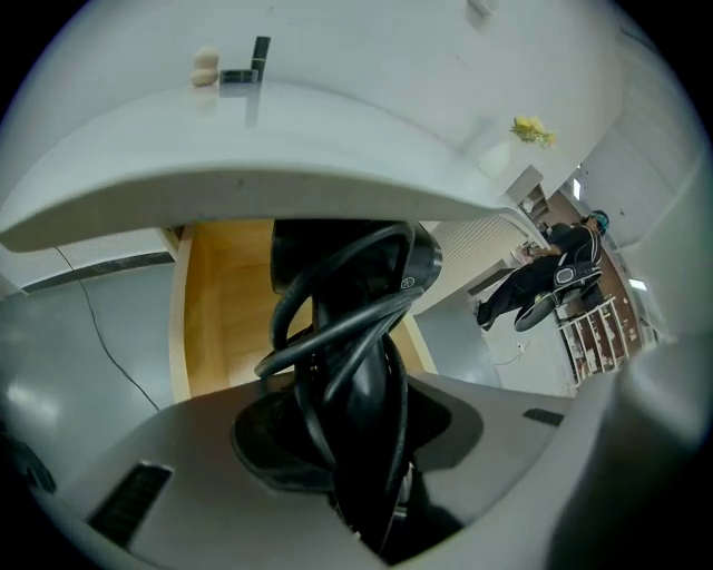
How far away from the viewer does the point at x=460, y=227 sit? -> Approximately 522 millimetres
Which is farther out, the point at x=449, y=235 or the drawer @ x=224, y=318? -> The point at x=449, y=235
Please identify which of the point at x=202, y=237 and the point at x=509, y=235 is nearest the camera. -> The point at x=202, y=237
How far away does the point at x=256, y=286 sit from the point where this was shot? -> Approximately 234 millimetres
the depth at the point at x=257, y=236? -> Approximately 200 millimetres
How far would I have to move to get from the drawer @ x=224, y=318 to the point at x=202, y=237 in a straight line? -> Approximately 111 millimetres
